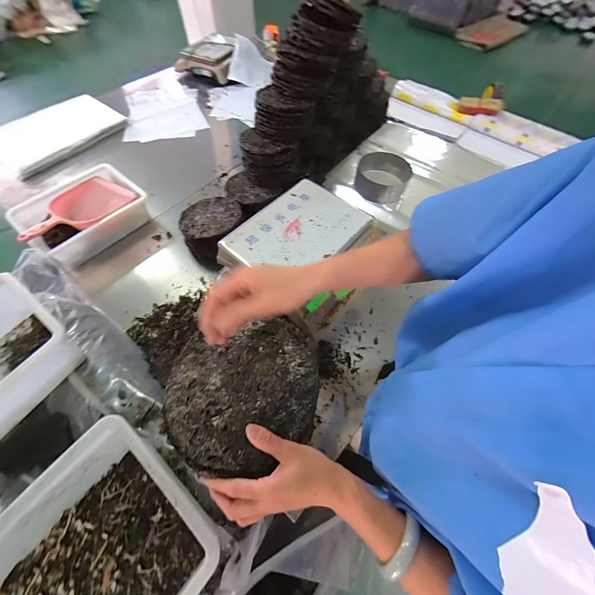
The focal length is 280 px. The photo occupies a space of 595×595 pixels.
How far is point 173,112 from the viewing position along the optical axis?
3.882 ft

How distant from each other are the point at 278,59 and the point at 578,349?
0.939 m

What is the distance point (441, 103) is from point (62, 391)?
1701 mm

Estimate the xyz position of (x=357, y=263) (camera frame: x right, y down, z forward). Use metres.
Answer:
(0.072, -0.041, 0.333)

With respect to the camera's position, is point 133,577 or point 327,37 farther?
point 327,37

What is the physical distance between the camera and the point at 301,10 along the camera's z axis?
0.780 m

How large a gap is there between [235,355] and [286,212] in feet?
1.286

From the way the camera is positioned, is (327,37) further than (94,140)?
No

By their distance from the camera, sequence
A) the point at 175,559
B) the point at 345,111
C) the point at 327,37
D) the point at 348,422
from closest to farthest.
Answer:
the point at 175,559 < the point at 348,422 < the point at 327,37 < the point at 345,111

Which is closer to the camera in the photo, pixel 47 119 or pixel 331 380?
pixel 331 380

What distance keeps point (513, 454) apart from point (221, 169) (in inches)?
43.58

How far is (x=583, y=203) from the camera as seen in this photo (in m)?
0.192

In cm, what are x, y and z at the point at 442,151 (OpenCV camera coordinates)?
(59.0, -59.5, 113.8)

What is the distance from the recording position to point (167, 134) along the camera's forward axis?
110.2cm

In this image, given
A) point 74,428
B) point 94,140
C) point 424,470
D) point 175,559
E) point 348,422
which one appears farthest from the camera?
point 94,140

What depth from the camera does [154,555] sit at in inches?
16.24

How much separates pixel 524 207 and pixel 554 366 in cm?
12.8

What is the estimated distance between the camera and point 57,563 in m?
0.412

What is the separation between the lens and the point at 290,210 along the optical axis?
648 millimetres

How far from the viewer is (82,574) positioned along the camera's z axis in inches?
15.89

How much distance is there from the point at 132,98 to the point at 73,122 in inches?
10.21

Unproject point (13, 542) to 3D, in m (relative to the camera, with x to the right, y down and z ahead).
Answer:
(-0.400, 0.345, 0.392)

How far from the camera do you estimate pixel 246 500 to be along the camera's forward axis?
0.983 feet
